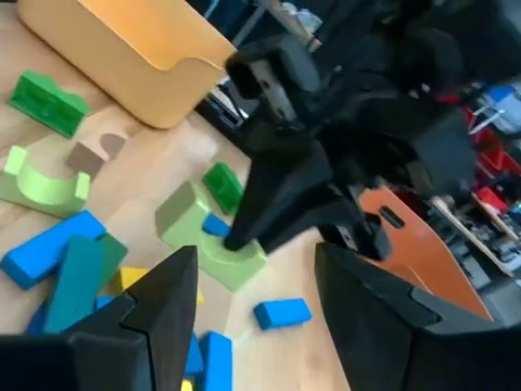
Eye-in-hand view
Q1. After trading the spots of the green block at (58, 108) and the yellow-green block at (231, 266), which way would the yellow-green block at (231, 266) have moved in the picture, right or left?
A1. Left.

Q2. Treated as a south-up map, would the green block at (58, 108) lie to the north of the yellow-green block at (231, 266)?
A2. No.

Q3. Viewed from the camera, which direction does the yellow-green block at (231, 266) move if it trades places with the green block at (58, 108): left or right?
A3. Left.

